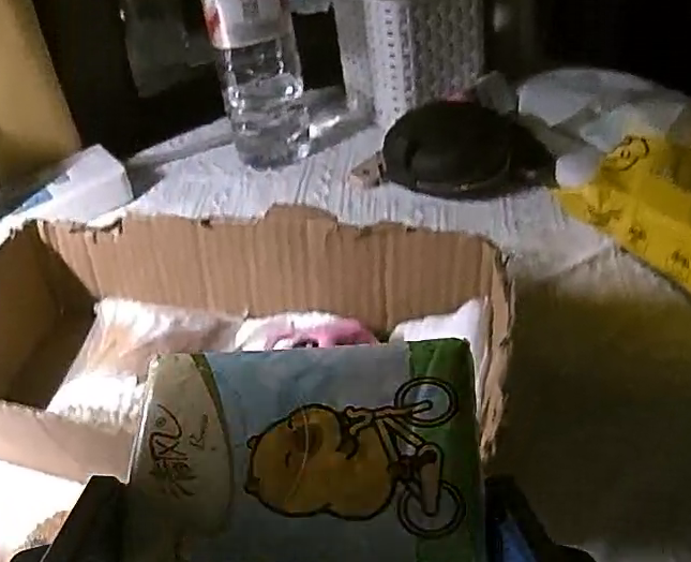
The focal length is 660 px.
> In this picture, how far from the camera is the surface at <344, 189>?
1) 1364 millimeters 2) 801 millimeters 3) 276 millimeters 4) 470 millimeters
4) 470 millimeters
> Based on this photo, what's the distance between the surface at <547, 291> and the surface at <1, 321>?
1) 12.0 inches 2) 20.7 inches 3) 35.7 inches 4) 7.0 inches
1) 12.0 inches
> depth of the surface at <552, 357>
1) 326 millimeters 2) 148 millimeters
1) 326 millimeters
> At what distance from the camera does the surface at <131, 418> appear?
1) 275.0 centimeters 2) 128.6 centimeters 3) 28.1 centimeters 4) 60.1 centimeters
3) 28.1 centimeters
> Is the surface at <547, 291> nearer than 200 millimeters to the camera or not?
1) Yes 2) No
2) No
